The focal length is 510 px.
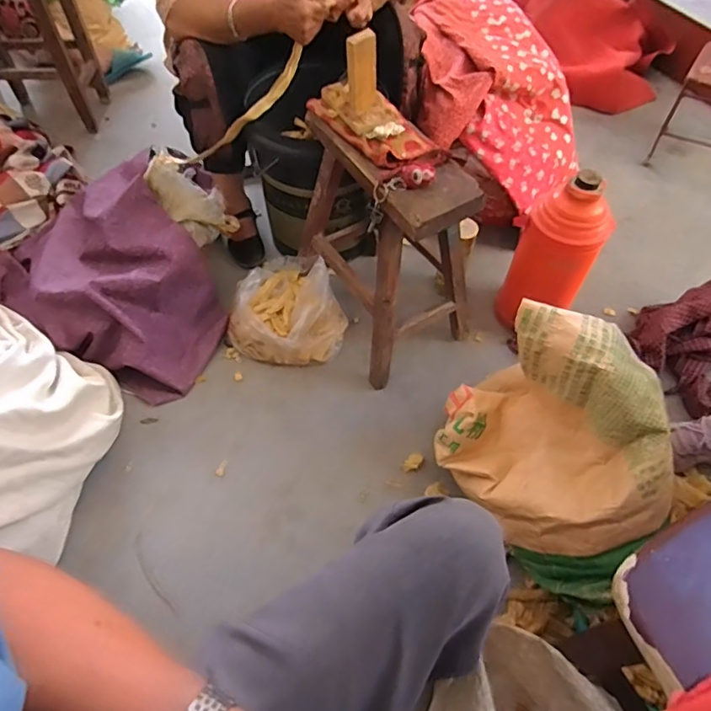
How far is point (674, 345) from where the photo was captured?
1.118 m

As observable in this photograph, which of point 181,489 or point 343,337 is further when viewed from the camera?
point 343,337

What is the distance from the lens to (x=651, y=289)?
1.292m

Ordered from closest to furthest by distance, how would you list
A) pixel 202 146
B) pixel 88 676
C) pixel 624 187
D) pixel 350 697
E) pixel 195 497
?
pixel 88 676 → pixel 350 697 → pixel 195 497 → pixel 202 146 → pixel 624 187

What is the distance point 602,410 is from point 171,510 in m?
0.752

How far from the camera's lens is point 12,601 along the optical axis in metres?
0.275

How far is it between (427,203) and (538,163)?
579mm

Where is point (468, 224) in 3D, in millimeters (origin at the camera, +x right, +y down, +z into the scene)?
(245, -283, 1113)

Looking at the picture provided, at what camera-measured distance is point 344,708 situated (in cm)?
42.4

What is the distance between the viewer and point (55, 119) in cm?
166.6

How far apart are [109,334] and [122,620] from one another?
2.966 feet

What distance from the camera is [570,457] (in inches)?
31.99

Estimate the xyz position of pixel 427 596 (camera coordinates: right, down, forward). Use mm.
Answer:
(60, 200, 426)

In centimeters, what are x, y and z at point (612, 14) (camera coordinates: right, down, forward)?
(93.0, -123.6, 186.5)

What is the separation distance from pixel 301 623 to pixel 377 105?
0.830 m

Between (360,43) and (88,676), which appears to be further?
(360,43)

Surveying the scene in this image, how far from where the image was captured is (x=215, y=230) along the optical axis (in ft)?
3.947

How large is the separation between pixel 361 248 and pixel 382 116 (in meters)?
0.460

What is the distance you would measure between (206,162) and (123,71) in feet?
3.408

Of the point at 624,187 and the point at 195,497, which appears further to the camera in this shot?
the point at 624,187

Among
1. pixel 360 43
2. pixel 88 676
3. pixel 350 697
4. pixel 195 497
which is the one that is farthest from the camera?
pixel 195 497

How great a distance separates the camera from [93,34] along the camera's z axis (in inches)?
75.70

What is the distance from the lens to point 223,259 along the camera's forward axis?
1.316m
